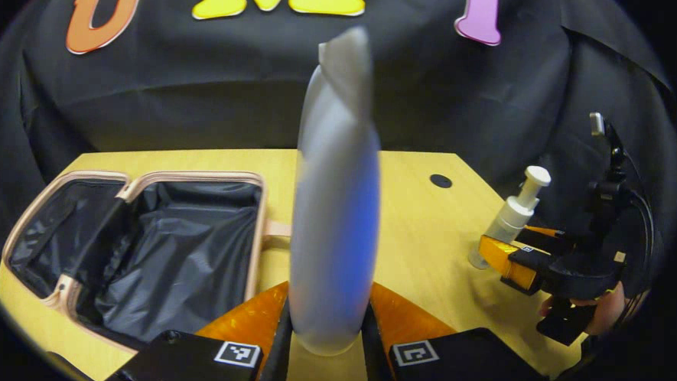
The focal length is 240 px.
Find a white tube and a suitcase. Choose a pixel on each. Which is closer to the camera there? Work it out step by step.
White tube: pixel (335, 222), depth ≈ 7.4 cm
Suitcase: pixel (150, 252), depth ≈ 24.6 cm
Comparison: 7.4 < 24.6
Closer to the camera: white tube
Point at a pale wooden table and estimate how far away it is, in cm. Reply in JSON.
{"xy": [425, 237], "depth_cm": 34.8}
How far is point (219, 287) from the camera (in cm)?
22.8
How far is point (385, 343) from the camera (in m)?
0.073
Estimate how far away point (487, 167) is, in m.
0.657
